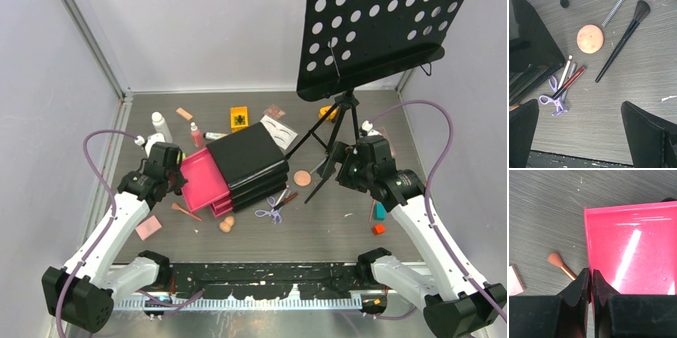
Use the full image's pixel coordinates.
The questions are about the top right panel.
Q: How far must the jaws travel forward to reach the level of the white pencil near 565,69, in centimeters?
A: About 17.8cm
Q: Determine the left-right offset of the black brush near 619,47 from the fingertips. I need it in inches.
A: Right by 3.0in
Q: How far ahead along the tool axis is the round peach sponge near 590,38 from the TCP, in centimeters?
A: About 19.4cm
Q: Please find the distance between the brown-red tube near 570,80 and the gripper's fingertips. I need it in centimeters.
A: About 20.1cm
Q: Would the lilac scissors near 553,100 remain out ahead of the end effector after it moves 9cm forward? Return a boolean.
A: True
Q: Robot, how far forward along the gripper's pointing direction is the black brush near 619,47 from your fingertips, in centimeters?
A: About 16.6cm
